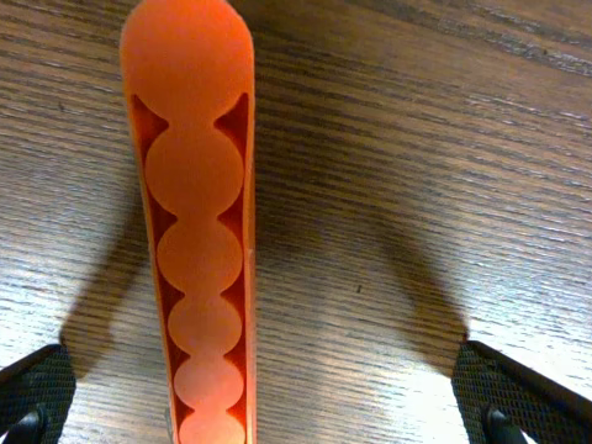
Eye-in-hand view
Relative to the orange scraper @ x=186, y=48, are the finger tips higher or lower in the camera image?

Lower.

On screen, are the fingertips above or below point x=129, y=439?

Above.

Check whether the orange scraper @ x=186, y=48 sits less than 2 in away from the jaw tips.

No.

